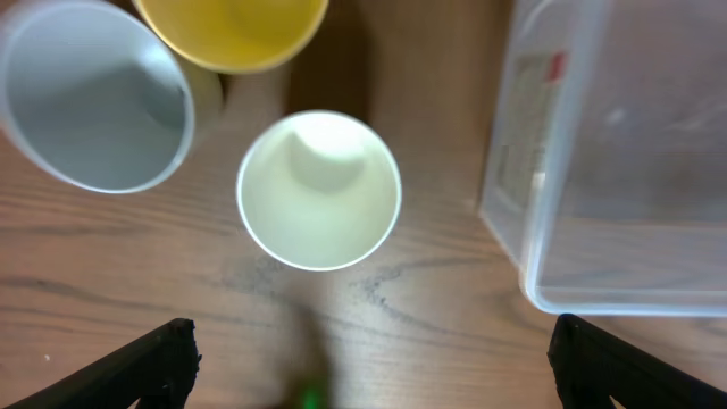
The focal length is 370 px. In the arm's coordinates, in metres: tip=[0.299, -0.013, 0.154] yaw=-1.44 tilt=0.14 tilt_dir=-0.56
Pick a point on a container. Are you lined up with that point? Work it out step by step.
Container: pixel (604, 200)
Spot straight below the gripper: (343, 172)
Error right in the picture ≈ 0.197 m
Error up in the picture ≈ -0.025 m
Picture right, in the arm's axes = (cos(yaw), sin(yaw)) = (cos(-1.44), sin(-1.44)) = (0.130, -0.991)
Picture up, in the arm's axes = (-sin(yaw), cos(yaw)) = (0.991, 0.130)
Move = error right · picture right + error up · picture up = 0.197 · (0.130, -0.991) + (-0.025) · (0.991, 0.130) = (0.001, -0.198) m
Target = tip + move = (0.299, -0.013) + (0.001, -0.198) = (0.300, -0.211) m
Length of the move = √(0.001² + (-0.198)²) = 0.198 m
Lined up (within 0.02 m)? 0.198 ≥ 0.02, so no
